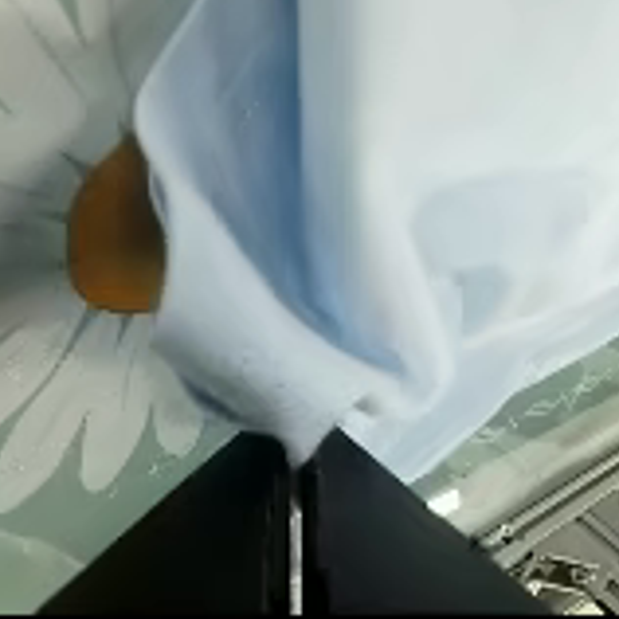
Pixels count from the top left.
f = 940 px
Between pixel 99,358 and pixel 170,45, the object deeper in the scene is pixel 99,358.
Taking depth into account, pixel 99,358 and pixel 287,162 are 4.8 centimeters apart.
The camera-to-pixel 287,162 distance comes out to 16.7 centimeters.
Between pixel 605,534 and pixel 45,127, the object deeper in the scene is pixel 605,534.
